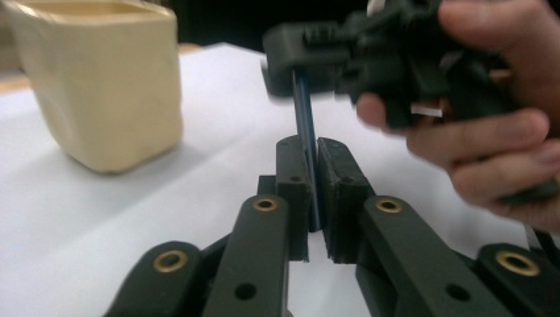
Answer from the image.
Let me know the depth of the cup at (x=99, y=85). (Unit: centimeters)
Answer: 17.8 centimeters
Let me know the depth of the dark shaft at (x=304, y=115). (Unit: centimeters)
Answer: 12.4 centimeters
Let me know the depth of the spot at (x=61, y=169). (Unit: centimeters)
Answer: 22.2 centimeters
Let me know the depth of the spot at (x=209, y=172). (Unit: centimeters)
Answer: 23.9 centimeters
Let me know the depth of the spot at (x=130, y=217). (Unit: centimeters)
Answer: 19.1 centimeters
Let me know the depth of the spot at (x=542, y=41). (Unit: centimeters)
Answer: 12.4 centimeters
Of the two, the spot at (x=433, y=270) and the spot at (x=124, y=29), which is closest to the camera?
Answer: the spot at (x=433, y=270)
